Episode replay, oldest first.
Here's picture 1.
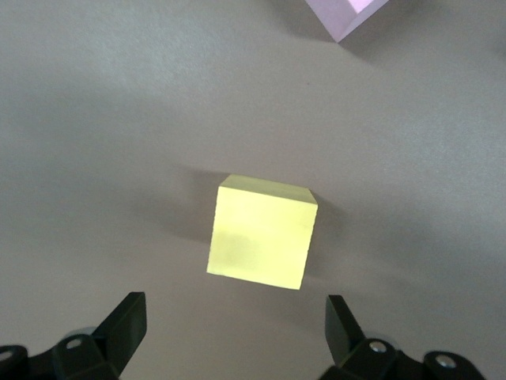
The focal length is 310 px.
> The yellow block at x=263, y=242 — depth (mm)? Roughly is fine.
198 millimetres.
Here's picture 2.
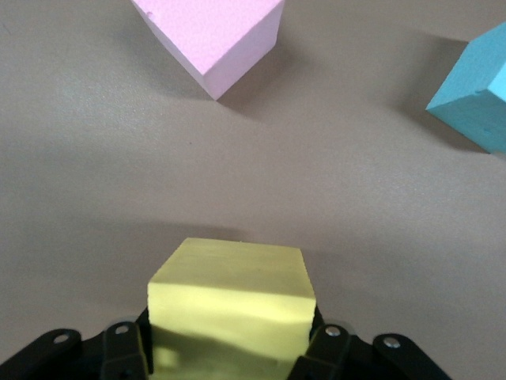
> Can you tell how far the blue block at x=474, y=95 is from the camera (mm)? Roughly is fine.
178 millimetres.
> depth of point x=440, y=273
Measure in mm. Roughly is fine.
231 millimetres.
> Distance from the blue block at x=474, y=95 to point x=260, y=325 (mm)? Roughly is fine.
177 millimetres.
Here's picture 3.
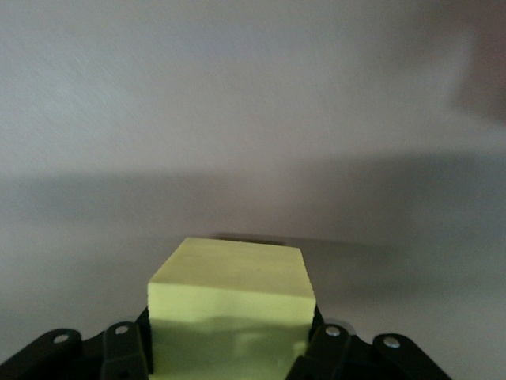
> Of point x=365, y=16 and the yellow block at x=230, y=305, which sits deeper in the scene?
Point x=365, y=16.
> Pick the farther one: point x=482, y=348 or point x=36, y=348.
Point x=482, y=348.
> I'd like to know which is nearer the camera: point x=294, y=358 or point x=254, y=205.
Point x=294, y=358.
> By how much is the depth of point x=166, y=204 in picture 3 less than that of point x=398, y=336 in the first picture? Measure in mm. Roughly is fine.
83 millimetres.
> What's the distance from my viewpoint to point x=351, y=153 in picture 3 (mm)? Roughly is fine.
179 millimetres.
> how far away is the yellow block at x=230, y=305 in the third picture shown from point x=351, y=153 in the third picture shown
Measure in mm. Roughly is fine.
113 millimetres.
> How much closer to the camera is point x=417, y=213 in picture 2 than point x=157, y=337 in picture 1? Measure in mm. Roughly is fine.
59 millimetres.
